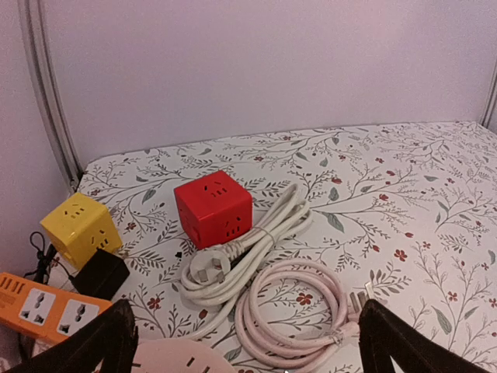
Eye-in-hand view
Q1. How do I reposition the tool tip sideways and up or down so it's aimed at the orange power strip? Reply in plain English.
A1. In the wrist camera view, aligning the jaws with the orange power strip takes a move of 7.1 inches to the left and 3.3 inches down.

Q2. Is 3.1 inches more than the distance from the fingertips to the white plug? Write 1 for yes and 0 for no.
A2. 0

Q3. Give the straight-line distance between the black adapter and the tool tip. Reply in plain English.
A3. The black adapter sits 7.4 inches from the gripper's fingertips.

